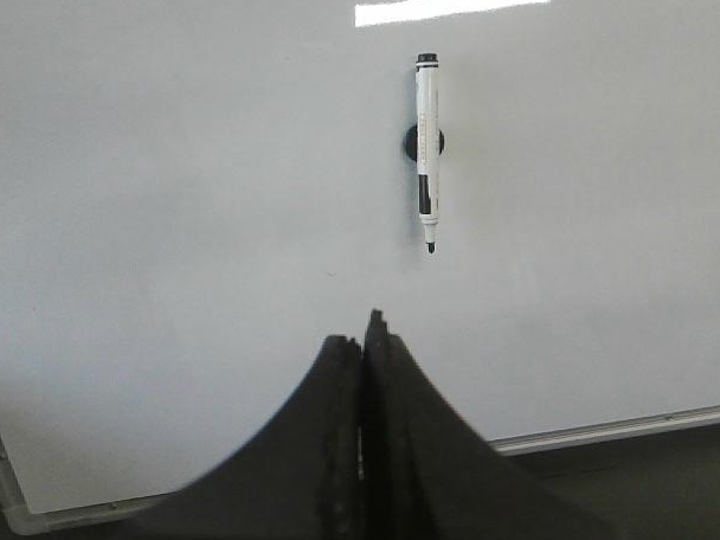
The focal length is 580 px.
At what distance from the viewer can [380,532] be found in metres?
0.09

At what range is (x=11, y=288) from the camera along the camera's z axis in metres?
0.44

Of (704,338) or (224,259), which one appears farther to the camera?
(704,338)

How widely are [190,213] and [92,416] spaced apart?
18.9cm

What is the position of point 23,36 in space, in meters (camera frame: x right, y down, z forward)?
(-0.220, -0.153, 0.378)

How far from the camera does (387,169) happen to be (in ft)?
1.39

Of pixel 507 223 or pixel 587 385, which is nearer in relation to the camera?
pixel 507 223

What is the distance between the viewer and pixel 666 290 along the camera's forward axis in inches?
18.50

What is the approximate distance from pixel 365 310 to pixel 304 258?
65 millimetres

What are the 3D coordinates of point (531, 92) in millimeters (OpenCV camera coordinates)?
(123, -127, 412)

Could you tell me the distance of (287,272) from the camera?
447 millimetres

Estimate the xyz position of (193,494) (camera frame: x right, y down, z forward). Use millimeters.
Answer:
(-18, 25, 66)

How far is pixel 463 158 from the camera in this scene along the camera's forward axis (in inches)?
16.73

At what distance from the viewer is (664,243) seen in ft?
1.50

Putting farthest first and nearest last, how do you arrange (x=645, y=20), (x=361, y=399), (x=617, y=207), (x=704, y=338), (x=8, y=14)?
(x=704, y=338)
(x=617, y=207)
(x=645, y=20)
(x=8, y=14)
(x=361, y=399)

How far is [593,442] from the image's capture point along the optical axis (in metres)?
0.51

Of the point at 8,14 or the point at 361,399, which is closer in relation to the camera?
the point at 361,399

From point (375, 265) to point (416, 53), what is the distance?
6.21 inches

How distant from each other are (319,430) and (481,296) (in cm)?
39.2

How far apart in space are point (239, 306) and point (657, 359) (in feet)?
1.14

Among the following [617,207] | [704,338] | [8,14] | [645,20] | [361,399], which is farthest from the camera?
[704,338]

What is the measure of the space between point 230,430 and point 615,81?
0.40 m

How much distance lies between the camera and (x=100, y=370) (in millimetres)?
463
